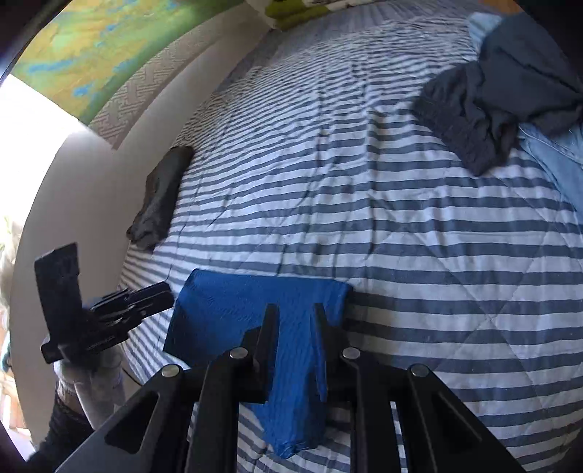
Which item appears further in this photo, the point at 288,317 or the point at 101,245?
the point at 101,245

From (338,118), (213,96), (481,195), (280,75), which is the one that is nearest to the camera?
(481,195)

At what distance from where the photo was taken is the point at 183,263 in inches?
13.67

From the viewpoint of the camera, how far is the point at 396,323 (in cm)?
14.7

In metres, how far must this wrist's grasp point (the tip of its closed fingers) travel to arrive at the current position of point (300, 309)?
0.05

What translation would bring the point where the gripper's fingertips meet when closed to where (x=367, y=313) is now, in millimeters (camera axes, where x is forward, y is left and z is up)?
(33, -57, -11)

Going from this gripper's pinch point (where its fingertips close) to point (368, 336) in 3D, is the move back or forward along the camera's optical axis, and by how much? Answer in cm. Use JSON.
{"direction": "forward", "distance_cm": 2.6}

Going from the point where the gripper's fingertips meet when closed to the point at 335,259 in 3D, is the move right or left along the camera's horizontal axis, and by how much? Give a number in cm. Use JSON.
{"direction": "right", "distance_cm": 3.6}

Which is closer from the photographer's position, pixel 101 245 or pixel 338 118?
pixel 338 118

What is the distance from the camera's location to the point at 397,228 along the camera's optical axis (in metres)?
0.17

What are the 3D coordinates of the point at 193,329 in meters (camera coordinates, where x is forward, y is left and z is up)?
(0.227, 0.112, -0.089)

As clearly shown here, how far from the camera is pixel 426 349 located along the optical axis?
127 mm

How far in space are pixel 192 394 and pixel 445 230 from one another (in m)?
0.19

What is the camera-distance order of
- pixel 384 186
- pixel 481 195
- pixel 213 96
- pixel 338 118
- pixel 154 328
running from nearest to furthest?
pixel 481 195 → pixel 384 186 → pixel 338 118 → pixel 154 328 → pixel 213 96

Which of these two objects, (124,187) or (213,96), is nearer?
(124,187)

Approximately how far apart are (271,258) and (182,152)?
0.44m

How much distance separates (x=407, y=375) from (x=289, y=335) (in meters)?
0.12

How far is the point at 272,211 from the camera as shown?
0.26m

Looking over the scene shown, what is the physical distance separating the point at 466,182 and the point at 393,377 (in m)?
0.17

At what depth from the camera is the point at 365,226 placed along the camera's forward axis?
0.19 meters

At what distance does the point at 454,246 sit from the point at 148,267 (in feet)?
1.79

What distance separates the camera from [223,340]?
204 millimetres

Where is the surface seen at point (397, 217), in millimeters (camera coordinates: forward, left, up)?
(174, -89, 29)

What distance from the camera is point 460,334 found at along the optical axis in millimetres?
116

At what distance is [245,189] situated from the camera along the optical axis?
0.31m

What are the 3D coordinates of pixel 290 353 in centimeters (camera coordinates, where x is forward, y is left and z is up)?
(15.9, 0.1, -7.7)

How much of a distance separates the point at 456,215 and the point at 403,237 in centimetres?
5.1
